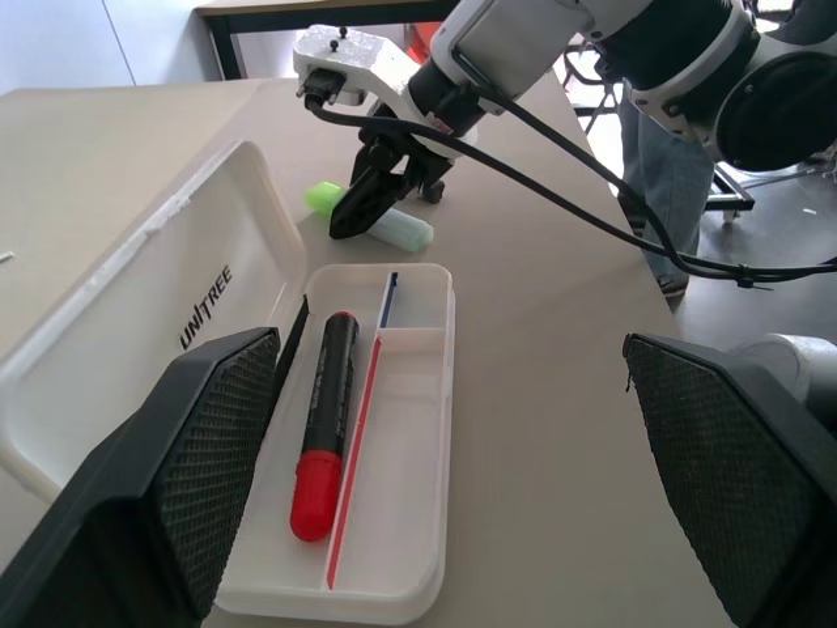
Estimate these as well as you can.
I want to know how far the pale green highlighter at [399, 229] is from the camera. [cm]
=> About 34.4 cm.
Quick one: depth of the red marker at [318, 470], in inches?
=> The depth is 7.8 in.
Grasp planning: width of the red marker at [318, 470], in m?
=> I'd put it at 0.016 m.
